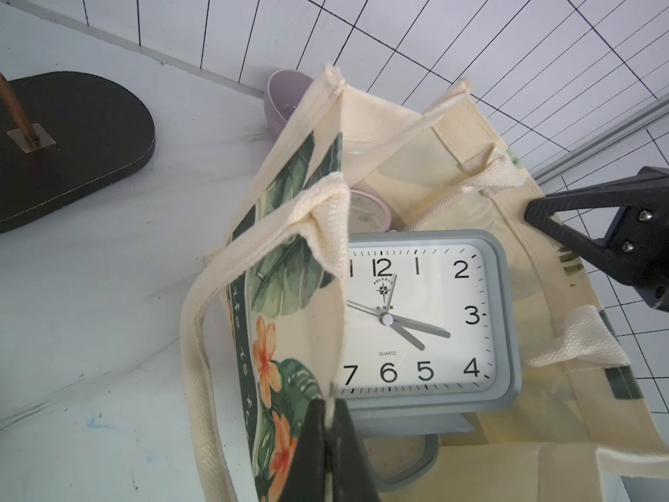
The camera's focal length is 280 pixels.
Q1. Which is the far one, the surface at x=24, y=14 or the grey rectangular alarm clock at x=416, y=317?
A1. surface at x=24, y=14

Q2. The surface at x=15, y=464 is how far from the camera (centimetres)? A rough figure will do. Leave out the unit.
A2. 19

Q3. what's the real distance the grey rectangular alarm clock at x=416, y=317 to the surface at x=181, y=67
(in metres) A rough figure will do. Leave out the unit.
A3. 0.45

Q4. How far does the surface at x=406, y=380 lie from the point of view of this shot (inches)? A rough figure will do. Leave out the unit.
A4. 6

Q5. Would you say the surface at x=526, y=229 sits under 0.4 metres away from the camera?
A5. yes

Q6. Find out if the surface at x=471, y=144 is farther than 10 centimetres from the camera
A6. yes

